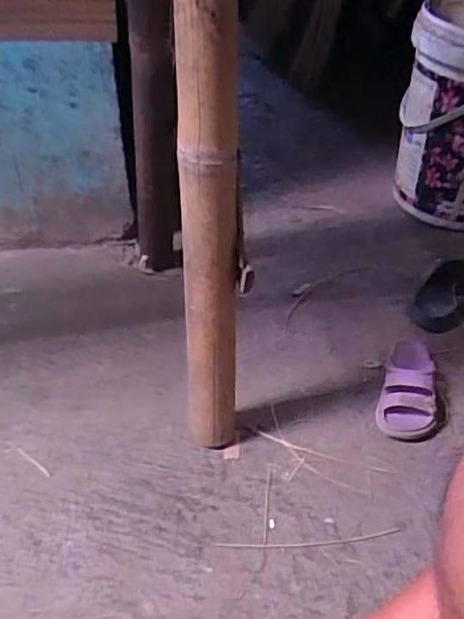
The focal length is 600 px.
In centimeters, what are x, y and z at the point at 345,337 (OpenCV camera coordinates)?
(19.2, 4.8, 100.3)

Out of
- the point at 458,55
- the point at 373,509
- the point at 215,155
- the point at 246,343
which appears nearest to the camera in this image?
the point at 215,155

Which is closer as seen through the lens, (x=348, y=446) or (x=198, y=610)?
(x=198, y=610)

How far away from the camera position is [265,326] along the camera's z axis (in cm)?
101.2

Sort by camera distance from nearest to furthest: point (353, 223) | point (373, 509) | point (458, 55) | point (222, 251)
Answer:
point (222, 251) → point (373, 509) → point (458, 55) → point (353, 223)

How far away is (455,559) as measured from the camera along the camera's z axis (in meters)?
0.248

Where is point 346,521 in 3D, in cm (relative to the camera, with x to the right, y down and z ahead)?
(14.5, 26.7, 73.0)

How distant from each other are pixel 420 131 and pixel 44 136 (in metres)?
0.710

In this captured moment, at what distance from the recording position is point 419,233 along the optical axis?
1245mm

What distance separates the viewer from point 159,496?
75.9 cm

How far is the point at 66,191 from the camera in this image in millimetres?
1078

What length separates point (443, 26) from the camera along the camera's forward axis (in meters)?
1.073

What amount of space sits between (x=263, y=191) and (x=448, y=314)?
508 mm

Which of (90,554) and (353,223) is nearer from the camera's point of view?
(90,554)

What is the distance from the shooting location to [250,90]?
67.23 inches

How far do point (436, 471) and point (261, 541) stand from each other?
0.263m

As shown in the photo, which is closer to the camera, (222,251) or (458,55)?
(222,251)

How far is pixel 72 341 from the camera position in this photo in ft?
3.189

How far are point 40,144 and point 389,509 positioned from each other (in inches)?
30.35

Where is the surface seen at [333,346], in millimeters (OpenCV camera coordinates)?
(170, 62, 987)

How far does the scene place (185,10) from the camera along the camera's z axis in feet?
1.672

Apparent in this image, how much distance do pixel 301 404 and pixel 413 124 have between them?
0.680 m

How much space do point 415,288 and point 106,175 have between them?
23.31 inches
